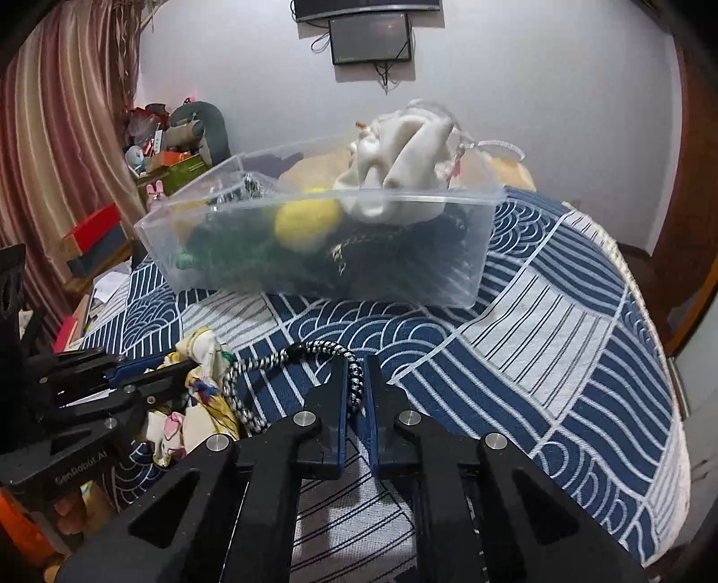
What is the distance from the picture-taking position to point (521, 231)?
17.8 centimetres

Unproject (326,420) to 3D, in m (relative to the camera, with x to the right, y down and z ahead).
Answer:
(-0.007, 0.037, 0.078)

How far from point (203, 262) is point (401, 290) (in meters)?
0.142

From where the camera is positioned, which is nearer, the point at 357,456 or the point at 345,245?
the point at 357,456

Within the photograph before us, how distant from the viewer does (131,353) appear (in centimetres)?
17.7

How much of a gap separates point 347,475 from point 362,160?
0.150 meters

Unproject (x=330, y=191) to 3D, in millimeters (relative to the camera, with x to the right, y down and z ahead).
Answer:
(-10, -50, 124)

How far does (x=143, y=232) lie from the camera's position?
0.560 ft

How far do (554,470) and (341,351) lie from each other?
0.395 feet

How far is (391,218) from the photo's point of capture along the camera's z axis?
0.124 metres

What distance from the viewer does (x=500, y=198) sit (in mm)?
102

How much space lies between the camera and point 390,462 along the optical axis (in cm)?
6.6

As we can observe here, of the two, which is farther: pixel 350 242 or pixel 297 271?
pixel 297 271

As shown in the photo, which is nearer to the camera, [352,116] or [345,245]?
[345,245]

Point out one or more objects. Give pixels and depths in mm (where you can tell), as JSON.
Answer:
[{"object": "dark screen", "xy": [369, 38]}, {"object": "bin", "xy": [471, 268], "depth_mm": 133}, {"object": "black-and-white braided cord", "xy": [278, 358]}, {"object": "cloth", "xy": [202, 354], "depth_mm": 130}]

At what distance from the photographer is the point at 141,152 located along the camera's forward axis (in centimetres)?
126.8

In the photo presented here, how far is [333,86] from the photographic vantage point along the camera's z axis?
116.7 centimetres

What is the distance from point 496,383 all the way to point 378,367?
0.202ft
